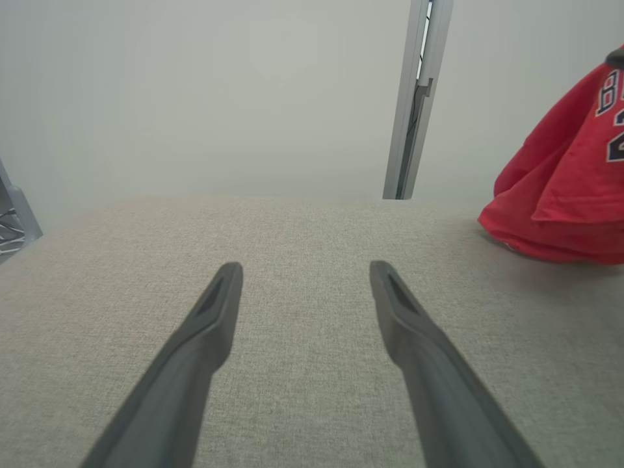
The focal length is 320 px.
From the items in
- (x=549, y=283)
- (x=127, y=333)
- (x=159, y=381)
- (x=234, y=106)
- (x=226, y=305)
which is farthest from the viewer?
(x=234, y=106)

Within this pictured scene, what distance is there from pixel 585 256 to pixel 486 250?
0.083 m

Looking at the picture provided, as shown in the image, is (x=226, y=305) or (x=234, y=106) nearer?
(x=226, y=305)

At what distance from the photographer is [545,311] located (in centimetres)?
24.9

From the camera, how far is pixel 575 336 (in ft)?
0.750

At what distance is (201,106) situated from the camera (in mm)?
680

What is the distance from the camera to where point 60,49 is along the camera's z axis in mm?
638

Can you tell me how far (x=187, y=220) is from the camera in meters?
0.392

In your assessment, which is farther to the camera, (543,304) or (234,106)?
(234,106)

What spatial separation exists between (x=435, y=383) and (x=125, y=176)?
866 mm

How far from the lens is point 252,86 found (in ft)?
2.148

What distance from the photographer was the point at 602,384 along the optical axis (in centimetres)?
19.7

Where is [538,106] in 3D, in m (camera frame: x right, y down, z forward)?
(0.459, -0.259, 0.640)

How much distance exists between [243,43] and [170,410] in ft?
2.279

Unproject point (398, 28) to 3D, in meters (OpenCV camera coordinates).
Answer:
(0.160, -0.378, 0.593)

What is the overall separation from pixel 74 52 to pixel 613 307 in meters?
0.935

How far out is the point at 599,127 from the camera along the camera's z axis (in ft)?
0.646

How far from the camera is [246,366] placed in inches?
8.13

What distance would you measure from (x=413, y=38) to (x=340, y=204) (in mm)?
388

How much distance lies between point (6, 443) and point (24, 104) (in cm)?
81.8

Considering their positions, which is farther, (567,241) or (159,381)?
(567,241)

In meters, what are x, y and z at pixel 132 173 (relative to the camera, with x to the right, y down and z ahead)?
(-0.428, -0.145, 0.764)

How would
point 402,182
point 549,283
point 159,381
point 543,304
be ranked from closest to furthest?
1. point 159,381
2. point 543,304
3. point 549,283
4. point 402,182
